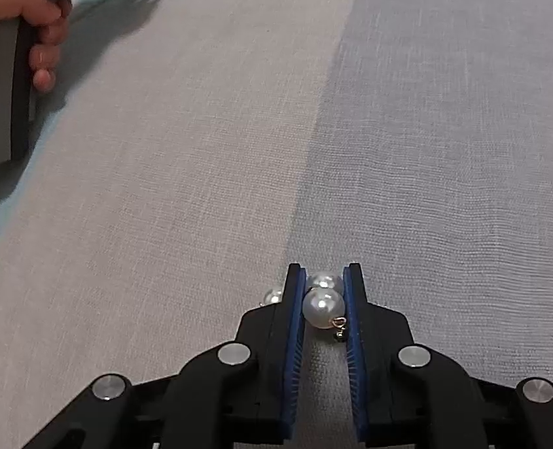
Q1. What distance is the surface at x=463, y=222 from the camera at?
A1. 131 mm

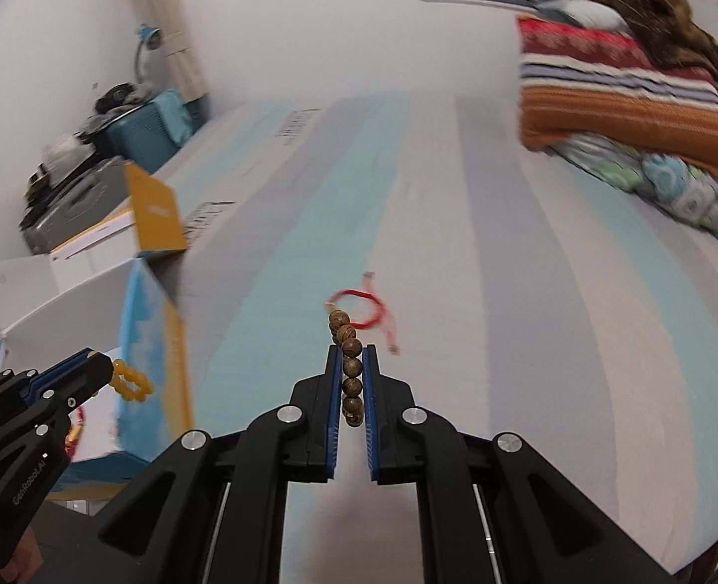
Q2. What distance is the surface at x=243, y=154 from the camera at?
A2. 804 mm

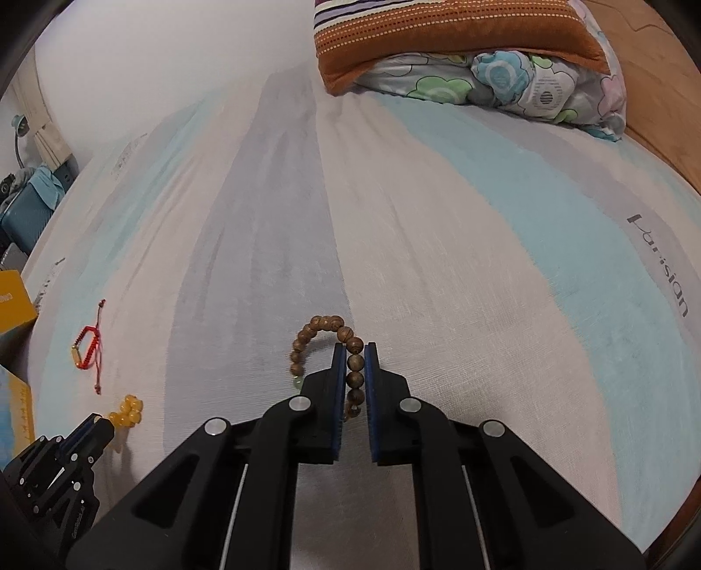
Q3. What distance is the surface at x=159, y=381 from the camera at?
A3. 157 mm

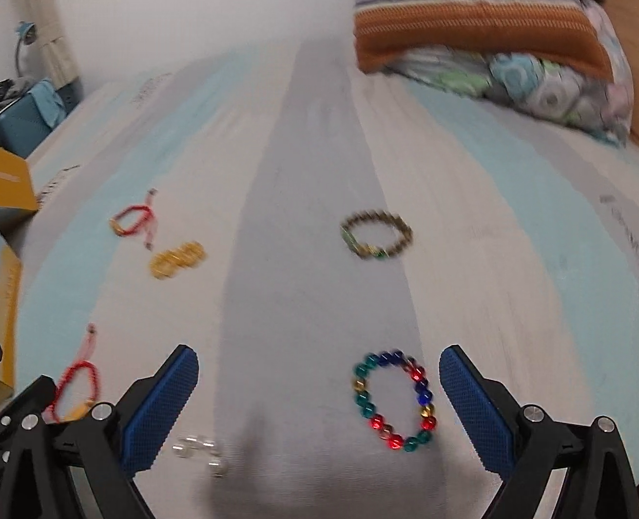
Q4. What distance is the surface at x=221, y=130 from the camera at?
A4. 486 mm

